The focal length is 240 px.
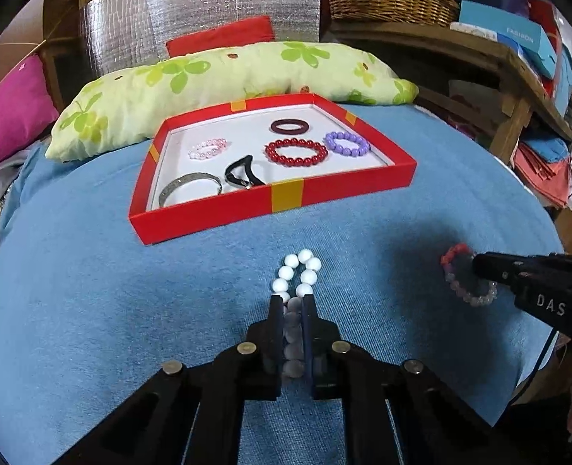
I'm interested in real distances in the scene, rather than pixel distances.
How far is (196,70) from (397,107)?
0.428 metres

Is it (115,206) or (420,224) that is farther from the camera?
(115,206)

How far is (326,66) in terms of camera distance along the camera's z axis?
1.198 feet

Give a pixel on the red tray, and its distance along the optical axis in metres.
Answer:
(273,202), 0.185 metres

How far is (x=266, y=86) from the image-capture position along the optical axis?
13.86 inches

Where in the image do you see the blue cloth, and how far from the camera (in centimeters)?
(134, 304), 13.9 centimeters

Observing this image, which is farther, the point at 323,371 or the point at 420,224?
the point at 420,224

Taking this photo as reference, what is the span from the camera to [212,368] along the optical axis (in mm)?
65

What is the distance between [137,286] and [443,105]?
3.068 ft

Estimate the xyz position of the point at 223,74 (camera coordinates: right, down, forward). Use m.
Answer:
(-0.105, -0.268, 0.326)

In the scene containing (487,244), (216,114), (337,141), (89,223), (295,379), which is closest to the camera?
(295,379)

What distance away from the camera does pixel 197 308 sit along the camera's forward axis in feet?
0.455

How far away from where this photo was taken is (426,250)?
165 mm

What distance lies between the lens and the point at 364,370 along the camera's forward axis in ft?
0.208

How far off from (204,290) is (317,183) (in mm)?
116

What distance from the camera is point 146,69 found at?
0.310 metres

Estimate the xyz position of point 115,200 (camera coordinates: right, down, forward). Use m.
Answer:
(-0.201, -0.039, 0.226)

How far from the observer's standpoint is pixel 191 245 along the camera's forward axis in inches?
6.83

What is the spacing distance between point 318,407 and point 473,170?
366 millimetres

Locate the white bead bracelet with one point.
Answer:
[298,271]
